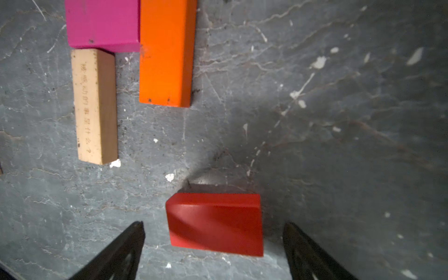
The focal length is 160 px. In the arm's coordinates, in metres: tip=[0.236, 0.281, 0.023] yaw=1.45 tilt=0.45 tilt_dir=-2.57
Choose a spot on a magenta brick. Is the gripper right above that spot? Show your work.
Magenta brick: pixel (103, 22)
Where the gripper would land: (216, 229)
Error right in the image: about -0.073 m
Error up in the image: about 0.118 m
Image right, in the arm's axes = (cos(yaw), sin(yaw)) = (cos(1.45), sin(1.45)) = (0.121, 0.993)
Image up, in the arm's axes = (-sin(yaw), cos(yaw)) = (-0.993, 0.121)
Move = error right * image right + error up * image up = -0.073 * (0.121, 0.993) + 0.118 * (-0.993, 0.121) = (-0.126, -0.058) m
Target = tip + move = (0.236, 0.281) + (-0.126, -0.058) = (0.110, 0.223) m
Distance to move = sqrt((-0.126)^2 + (-0.058)^2) = 0.139 m
Lined up (within 0.02 m)? 0.139 >= 0.02, so no
